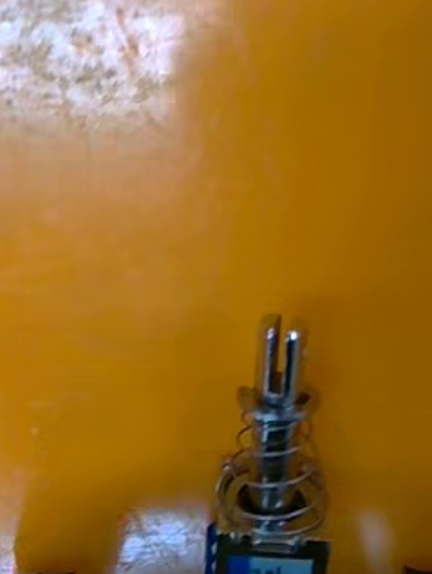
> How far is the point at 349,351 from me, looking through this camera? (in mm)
93
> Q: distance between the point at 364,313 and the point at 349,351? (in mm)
6
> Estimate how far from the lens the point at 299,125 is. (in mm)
84
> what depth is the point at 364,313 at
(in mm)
91
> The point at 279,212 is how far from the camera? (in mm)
87
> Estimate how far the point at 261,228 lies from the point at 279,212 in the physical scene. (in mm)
3
